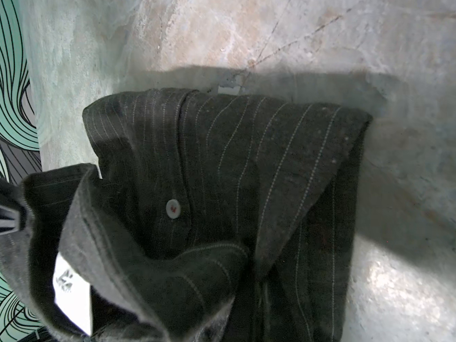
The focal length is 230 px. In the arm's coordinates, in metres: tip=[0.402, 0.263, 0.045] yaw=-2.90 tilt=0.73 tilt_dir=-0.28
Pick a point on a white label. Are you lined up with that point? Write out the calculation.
White label: at (68, 283)
Spot straight below the gripper: (255, 276)
Gap right in the image ≈ -0.095 m
Gap up in the image ≈ -0.022 m
Image right, in the arm's axes = (cos(yaw), sin(yaw)) = (cos(-2.90), sin(-2.90)) = (-0.971, -0.239)
Image up, in the arm's axes = (-sin(yaw), cos(yaw)) = (0.239, -0.971)
Move = gap right × image right + gap up × image up = -0.095 × (-0.971, -0.239) + (-0.022) × (0.239, -0.971) = (0.087, 0.044) m
Goal = tip + move = (0.402, 0.263) + (0.087, 0.044) = (0.489, 0.307) m
Distance to move = √(0.087² + 0.044²) = 0.097 m
Lined up (within 0.02 m)? 0.097 ≥ 0.02, so no
